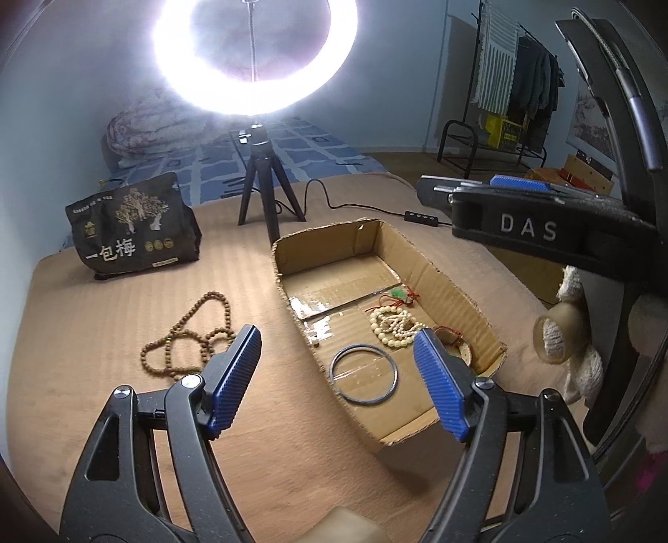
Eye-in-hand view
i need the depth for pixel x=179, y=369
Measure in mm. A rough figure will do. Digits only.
233
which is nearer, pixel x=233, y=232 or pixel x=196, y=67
pixel x=196, y=67
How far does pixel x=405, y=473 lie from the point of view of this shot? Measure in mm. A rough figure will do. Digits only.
173
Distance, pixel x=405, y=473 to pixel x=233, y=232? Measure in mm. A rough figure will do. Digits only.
441
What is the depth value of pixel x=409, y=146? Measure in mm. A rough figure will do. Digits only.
1936
